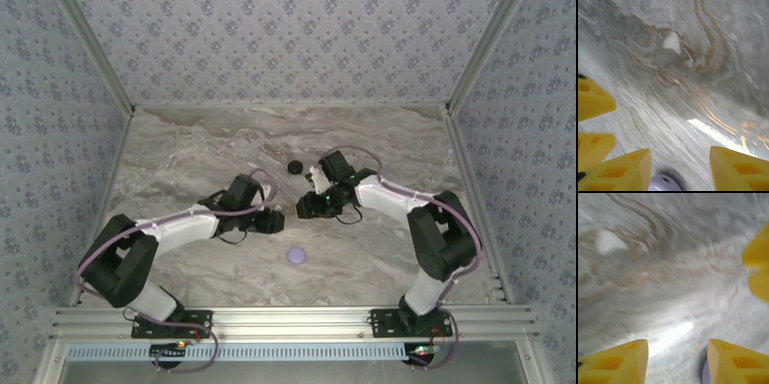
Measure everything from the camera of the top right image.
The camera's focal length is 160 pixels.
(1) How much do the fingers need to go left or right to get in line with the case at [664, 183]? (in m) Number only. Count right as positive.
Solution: -0.017
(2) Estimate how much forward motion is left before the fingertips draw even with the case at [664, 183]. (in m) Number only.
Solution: 0.044
